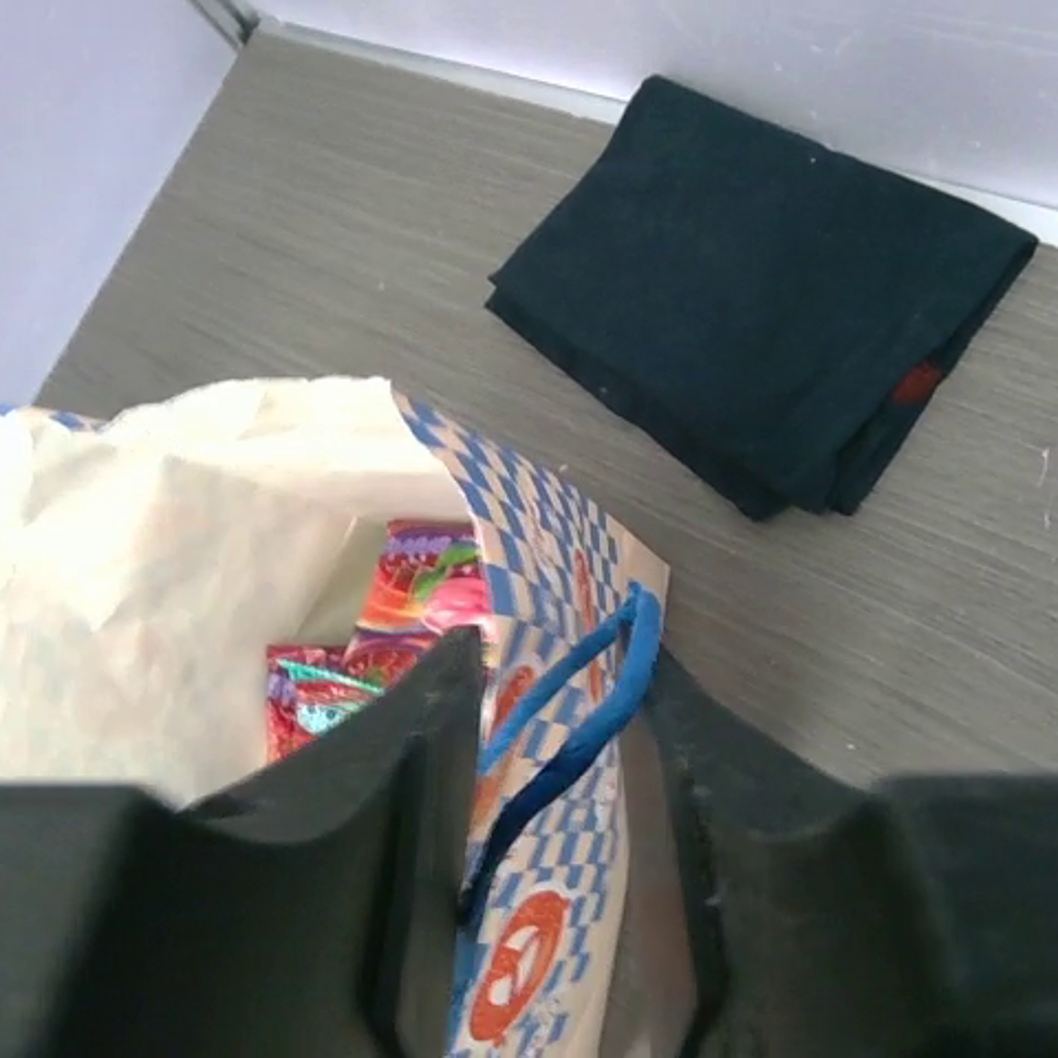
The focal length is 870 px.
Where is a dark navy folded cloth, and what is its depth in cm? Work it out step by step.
Pixel: (759, 285)
Endpoints: (646, 433), (838, 153)
Size in pixels = sqrt((838 - 646)^2 + (433 - 153)^2) = 340 px
Actual size ≈ 17.6 cm
Distance from the camera = focal length * actual size / size in pixels = 870 * 17.6 / 340 = 45.0 cm
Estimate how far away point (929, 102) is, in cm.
41.8
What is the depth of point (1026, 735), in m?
0.378
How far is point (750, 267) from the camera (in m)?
0.454
